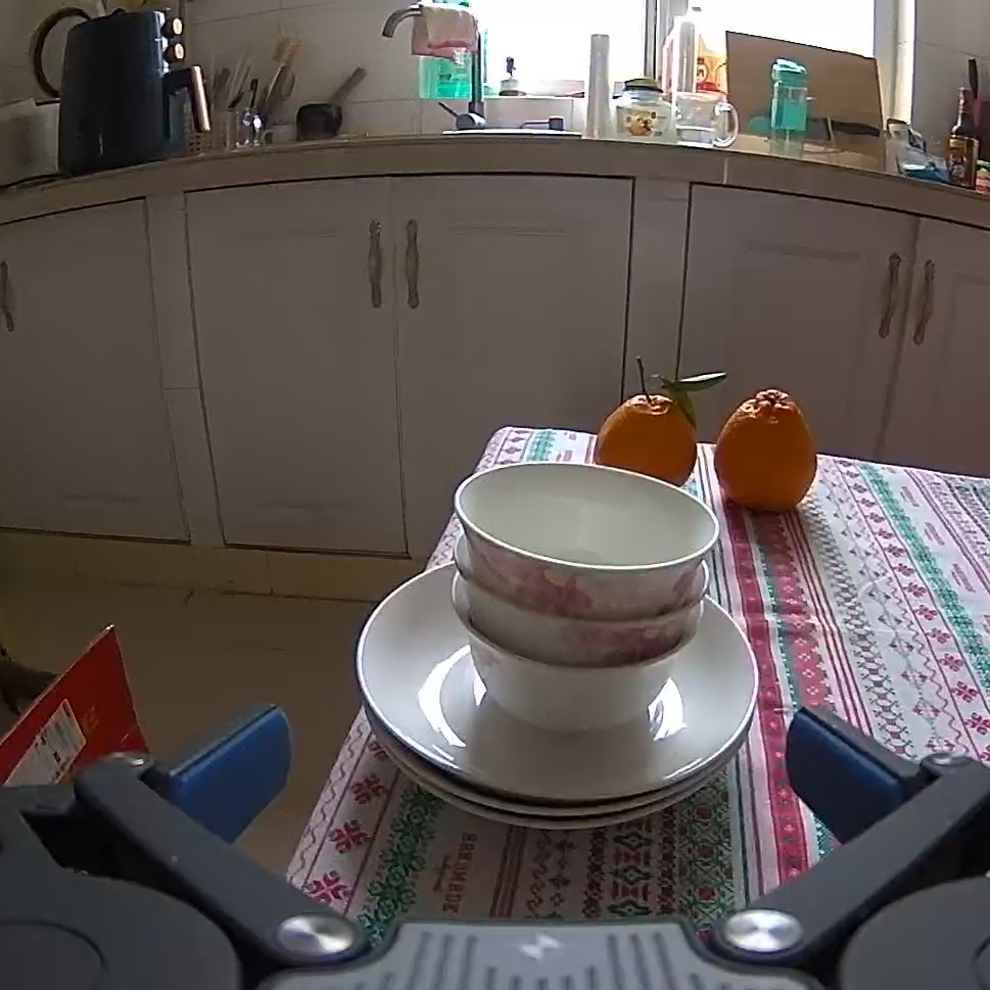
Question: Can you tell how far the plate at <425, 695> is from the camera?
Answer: 34.4 centimeters

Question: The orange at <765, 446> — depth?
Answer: 55.2 centimeters

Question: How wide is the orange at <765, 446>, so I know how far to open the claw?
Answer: 8.0 centimeters

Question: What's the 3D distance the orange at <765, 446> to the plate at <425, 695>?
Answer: 33.4 centimeters

